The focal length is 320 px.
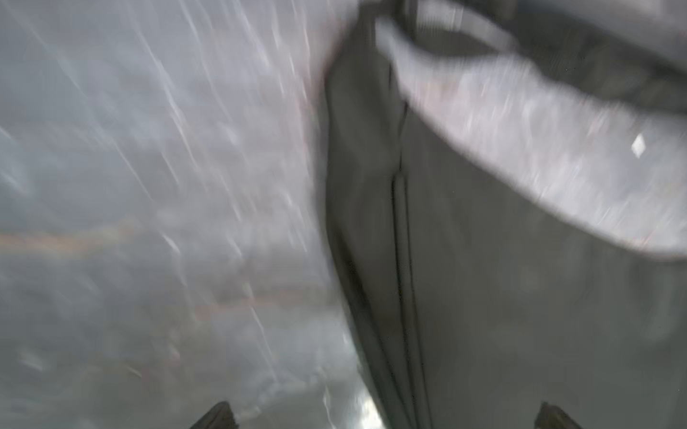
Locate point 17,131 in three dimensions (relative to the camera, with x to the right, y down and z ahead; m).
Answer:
(-0.087, -0.020, 0.103)

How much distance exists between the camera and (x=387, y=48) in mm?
144

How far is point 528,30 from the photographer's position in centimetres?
17.1

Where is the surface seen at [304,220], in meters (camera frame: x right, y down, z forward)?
(-0.013, 0.002, 0.123)

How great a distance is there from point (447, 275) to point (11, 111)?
150 millimetres

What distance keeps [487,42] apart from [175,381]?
195 mm

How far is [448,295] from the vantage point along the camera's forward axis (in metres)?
0.138

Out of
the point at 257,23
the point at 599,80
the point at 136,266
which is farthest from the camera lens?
the point at 599,80

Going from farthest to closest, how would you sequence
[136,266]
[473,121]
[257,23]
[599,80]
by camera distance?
1. [599,80]
2. [473,121]
3. [257,23]
4. [136,266]

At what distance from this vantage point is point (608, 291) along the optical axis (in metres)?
0.176

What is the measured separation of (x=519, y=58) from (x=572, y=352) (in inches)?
6.17

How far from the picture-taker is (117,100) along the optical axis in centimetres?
11.1

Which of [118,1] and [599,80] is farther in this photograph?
[599,80]

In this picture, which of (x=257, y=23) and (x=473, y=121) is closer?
(x=257, y=23)

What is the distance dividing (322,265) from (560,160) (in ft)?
0.505

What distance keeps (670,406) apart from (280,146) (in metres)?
0.285

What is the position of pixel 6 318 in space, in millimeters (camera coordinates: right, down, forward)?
(-86, 26, 96)

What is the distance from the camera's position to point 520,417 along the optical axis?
141 millimetres

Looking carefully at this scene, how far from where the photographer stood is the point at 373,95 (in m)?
0.136

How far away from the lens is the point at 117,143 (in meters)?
0.109

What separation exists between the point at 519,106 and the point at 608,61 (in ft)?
0.249

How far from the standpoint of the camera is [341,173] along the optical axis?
0.129 metres

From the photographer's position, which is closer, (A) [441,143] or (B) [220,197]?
(B) [220,197]
